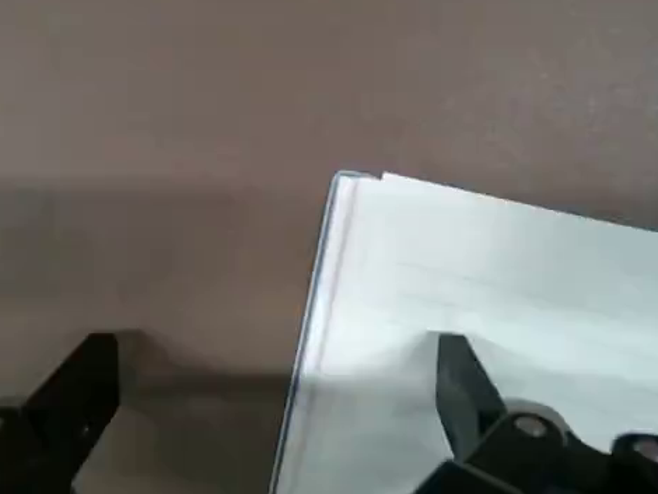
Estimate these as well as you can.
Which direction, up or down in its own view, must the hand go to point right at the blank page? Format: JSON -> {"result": "up"}
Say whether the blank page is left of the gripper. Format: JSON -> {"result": false}
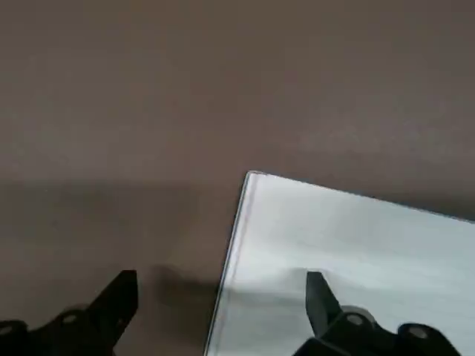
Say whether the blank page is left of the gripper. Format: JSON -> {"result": false}
